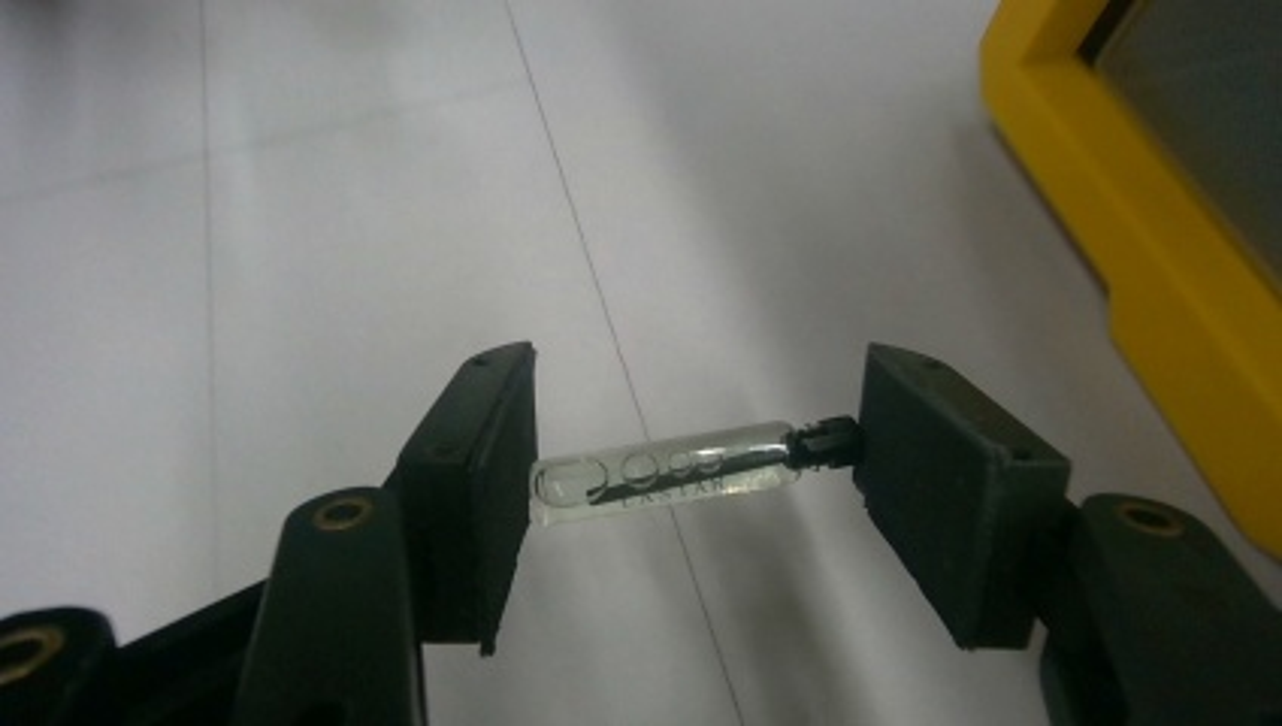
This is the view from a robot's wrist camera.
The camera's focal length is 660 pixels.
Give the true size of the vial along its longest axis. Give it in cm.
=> 3.3 cm
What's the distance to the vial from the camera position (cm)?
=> 8.4 cm
